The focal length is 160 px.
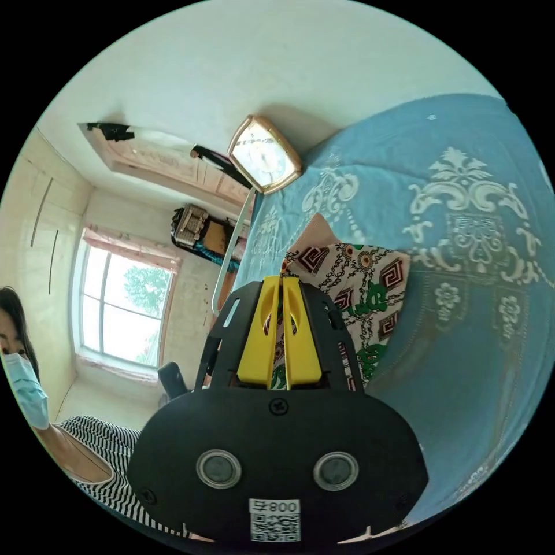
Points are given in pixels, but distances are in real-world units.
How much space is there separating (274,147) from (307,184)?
0.273 meters

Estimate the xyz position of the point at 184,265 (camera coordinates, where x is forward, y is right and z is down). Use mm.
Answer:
(2923, -1924, -302)

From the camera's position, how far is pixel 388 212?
310mm

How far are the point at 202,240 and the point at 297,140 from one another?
2.149m

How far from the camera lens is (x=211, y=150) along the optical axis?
0.885 metres

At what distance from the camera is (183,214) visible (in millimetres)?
2032

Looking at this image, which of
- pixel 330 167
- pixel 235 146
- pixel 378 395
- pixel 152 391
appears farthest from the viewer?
pixel 152 391

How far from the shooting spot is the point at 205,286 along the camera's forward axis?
3213 millimetres

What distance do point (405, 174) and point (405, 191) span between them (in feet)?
0.177

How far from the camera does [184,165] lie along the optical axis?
121.8 cm

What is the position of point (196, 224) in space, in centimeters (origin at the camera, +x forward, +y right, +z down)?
(212.7, -122.4, -83.5)

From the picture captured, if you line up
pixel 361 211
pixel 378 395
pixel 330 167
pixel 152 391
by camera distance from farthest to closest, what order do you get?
1. pixel 152 391
2. pixel 330 167
3. pixel 361 211
4. pixel 378 395

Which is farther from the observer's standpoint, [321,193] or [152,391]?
[152,391]

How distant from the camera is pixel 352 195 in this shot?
16.35 inches

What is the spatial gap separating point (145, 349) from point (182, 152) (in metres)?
4.049

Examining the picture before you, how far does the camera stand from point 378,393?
0.224m

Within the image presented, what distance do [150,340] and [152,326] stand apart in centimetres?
37.8

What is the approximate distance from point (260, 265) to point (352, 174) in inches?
22.82

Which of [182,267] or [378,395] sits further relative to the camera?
[182,267]

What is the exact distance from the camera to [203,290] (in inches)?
126.39

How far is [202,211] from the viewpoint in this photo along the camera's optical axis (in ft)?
7.046

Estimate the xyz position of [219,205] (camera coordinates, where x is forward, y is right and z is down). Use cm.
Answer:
(200.5, -82.3, -103.2)

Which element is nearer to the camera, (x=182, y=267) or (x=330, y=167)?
(x=330, y=167)
